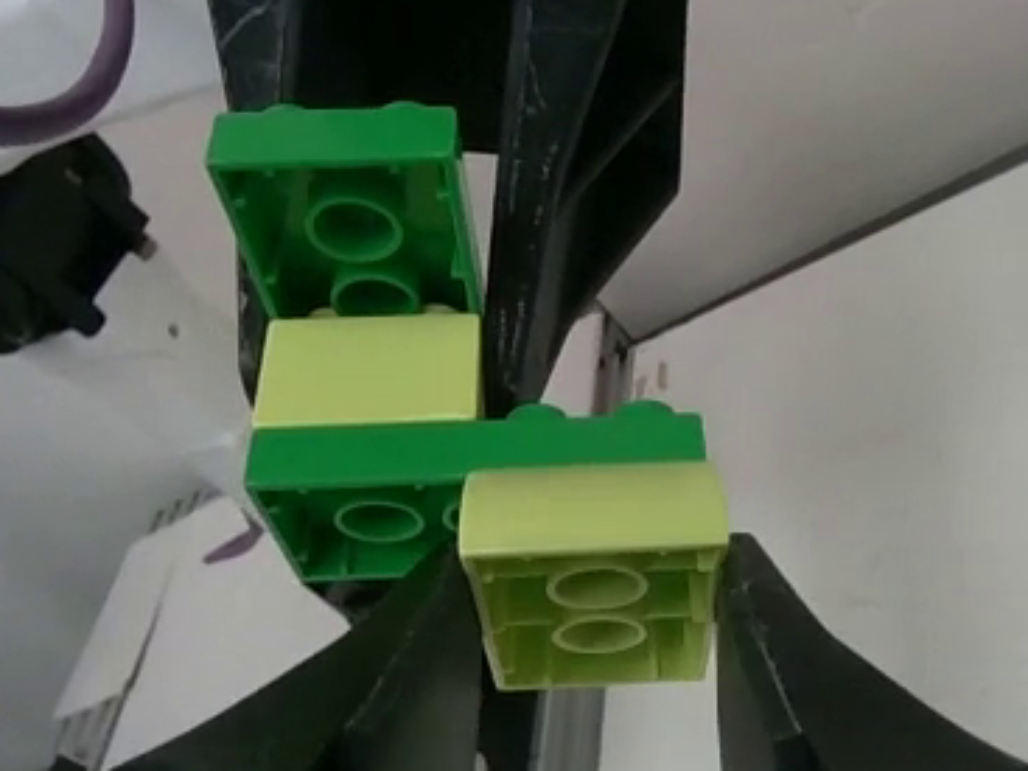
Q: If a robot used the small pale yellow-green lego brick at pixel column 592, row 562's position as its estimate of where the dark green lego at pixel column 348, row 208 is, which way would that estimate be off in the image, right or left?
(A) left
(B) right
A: B
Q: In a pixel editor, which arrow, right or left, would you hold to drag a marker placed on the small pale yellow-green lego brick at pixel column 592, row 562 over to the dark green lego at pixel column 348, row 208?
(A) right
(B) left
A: B
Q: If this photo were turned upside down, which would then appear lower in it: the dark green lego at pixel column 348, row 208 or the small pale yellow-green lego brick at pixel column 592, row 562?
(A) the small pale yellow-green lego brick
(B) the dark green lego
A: B
